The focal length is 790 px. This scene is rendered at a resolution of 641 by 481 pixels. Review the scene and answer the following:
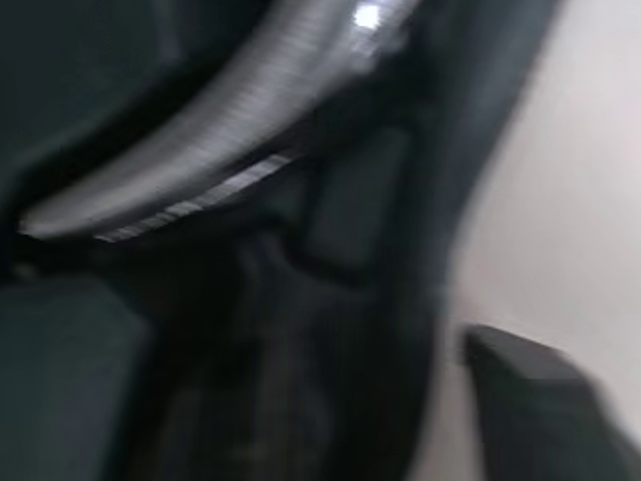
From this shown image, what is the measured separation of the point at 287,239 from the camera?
0.314 ft

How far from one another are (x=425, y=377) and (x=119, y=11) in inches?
2.22

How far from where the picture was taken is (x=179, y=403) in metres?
0.076

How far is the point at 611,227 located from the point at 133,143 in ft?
0.194

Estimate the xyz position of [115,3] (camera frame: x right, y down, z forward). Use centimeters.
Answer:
(-2.4, -2.8, 9.4)

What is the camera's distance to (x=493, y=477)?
7.6 centimetres

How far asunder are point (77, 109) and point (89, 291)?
0.022 m

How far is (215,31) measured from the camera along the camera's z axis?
9.1 centimetres

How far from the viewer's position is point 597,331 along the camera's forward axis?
3.84 inches

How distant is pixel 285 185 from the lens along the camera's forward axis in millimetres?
93

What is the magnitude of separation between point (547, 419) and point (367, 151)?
0.122 ft

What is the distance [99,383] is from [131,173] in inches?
1.07

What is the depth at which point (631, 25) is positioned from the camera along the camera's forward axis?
99mm

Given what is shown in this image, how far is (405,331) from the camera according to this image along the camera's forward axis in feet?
0.303

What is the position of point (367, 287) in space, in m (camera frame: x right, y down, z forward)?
(0.005, 0.006, 0.094)

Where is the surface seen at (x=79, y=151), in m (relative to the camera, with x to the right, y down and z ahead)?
(-0.029, -0.011, 0.095)

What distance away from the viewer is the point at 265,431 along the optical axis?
0.070 m
